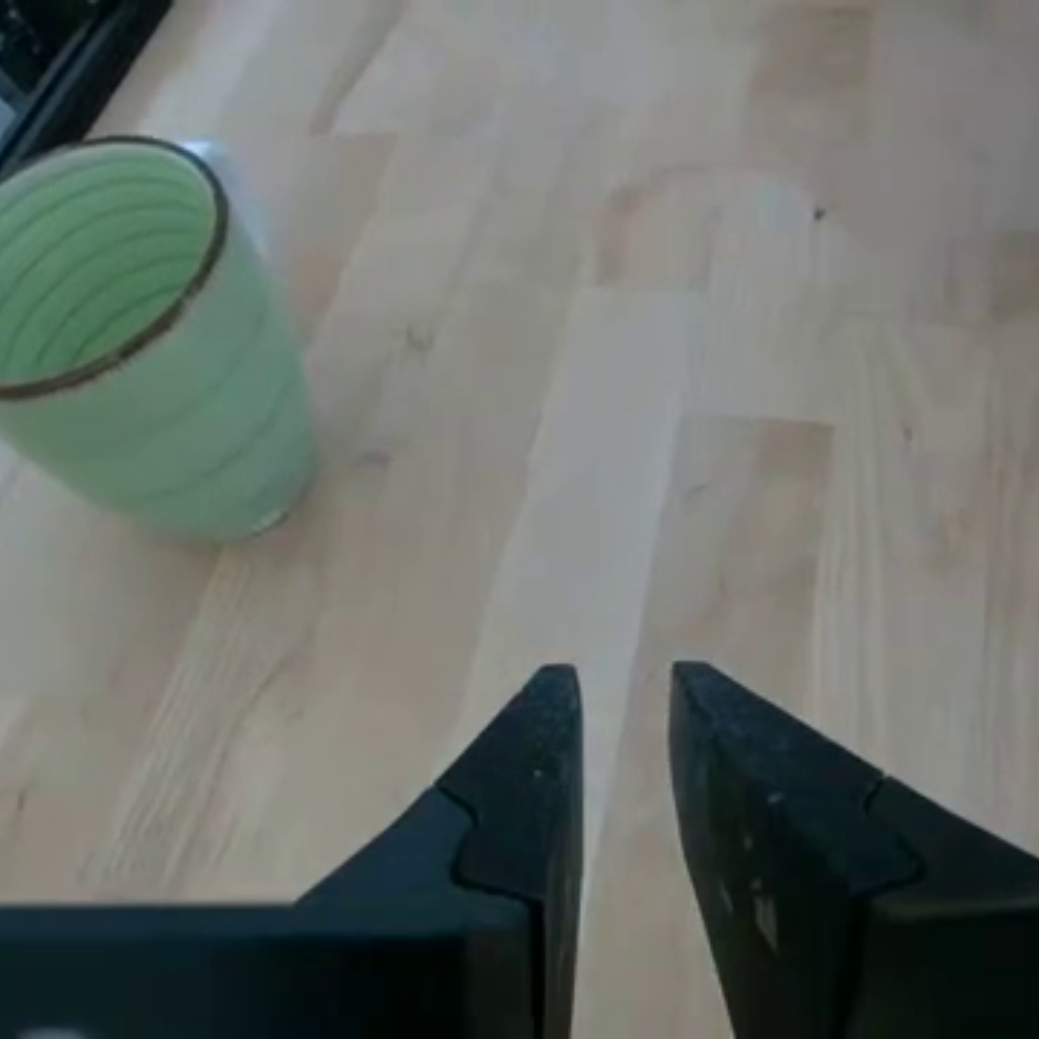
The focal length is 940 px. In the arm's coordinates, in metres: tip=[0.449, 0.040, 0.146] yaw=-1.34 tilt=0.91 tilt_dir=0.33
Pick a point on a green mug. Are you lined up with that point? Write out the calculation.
Green mug: pixel (96, 321)
Going straight down, the gripper lands at: (646, 912)
Offset right in the picture ≈ -0.157 m
Offset up in the picture ≈ 0.163 m
Picture right, in the arm's axes = (cos(yaw), sin(yaw)) = (cos(-1.34), sin(-1.34)) = (0.229, -0.973)
Picture up, in the arm's axes = (-sin(yaw), cos(yaw)) = (0.973, 0.229)
Move = offset right × picture right + offset up × picture up = -0.157 × (0.229, -0.973) + 0.163 × (0.973, 0.229) = (0.123, 0.190) m
New position = tip + move = (0.449, 0.040) + (0.123, 0.190) = (0.572, 0.230) m
Length of the move = √(0.123² + 0.190²) = 0.226 m
Lined up (within 0.02 m)? 0.226 ≥ 0.02, so no
